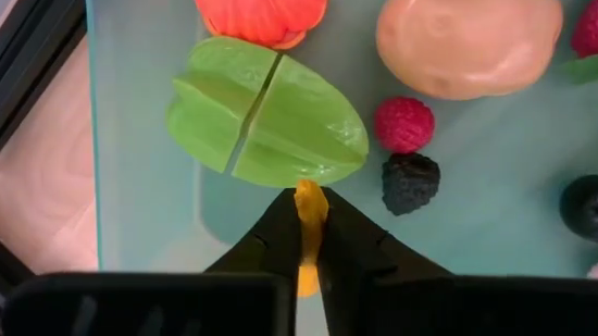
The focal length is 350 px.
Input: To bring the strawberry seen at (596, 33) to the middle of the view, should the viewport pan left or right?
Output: Right.
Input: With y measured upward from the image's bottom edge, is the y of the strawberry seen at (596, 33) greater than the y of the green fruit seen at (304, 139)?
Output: Yes.
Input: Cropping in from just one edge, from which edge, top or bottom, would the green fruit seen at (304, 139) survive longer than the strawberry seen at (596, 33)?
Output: Top.
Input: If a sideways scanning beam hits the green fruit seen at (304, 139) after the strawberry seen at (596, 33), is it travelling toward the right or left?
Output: Left.
